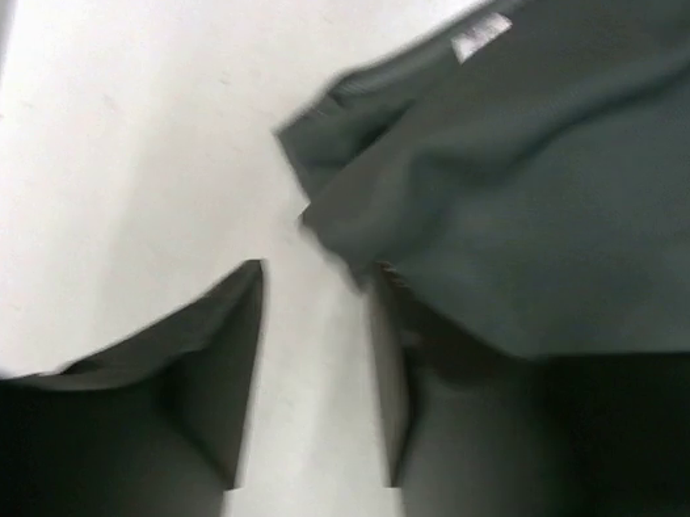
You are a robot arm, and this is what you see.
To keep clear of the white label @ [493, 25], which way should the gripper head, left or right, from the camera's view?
left
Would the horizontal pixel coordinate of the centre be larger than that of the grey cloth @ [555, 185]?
no
